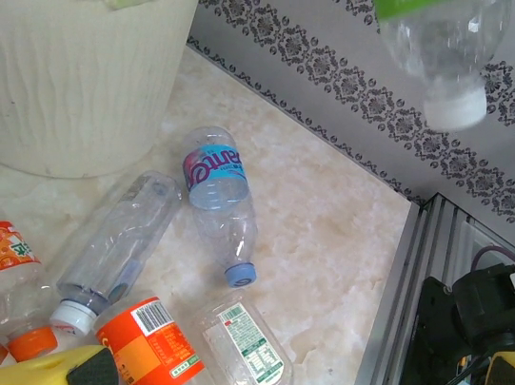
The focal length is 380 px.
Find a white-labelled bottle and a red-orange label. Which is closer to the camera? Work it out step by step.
White-labelled bottle: pixel (100, 276), depth ≈ 32.6 cm
Red-orange label: pixel (155, 358), depth ≈ 29.5 cm
Depths: 29.5 < 32.6
Closer to the camera: red-orange label
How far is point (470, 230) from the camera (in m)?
0.689
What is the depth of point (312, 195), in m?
0.564
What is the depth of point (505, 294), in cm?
39.1
